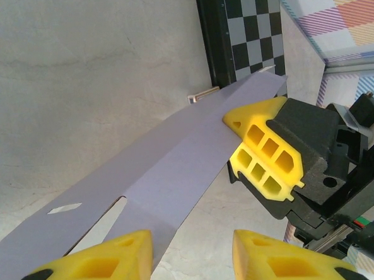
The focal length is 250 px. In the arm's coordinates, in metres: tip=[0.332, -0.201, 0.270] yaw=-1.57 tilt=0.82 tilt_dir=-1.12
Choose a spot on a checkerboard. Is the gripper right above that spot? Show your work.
Checkerboard: pixel (251, 28)
Spot straight below the gripper: (170, 231)
Gap right in the picture: about 0.324 m
Gap up in the picture: about 0.196 m
Picture right, in the arm's axes = (cos(yaw), sin(yaw)) = (cos(-1.57), sin(-1.57)) = (0.001, -1.000)
Picture up, in the arm's axes = (-sin(yaw), cos(yaw)) = (1.000, 0.001)
Move = gap right * picture right + gap up * picture up = 0.324 * (0.001, -1.000) + 0.196 * (1.000, 0.001) = (0.196, -0.324) m
Target = tip + move = (0.332, -0.201) + (0.196, -0.324) = (0.528, -0.525) m
Distance to move = sqrt(0.196^2 + (-0.324)^2) = 0.379 m
Lined up (within 0.02 m)? 0.379 >= 0.02, so no
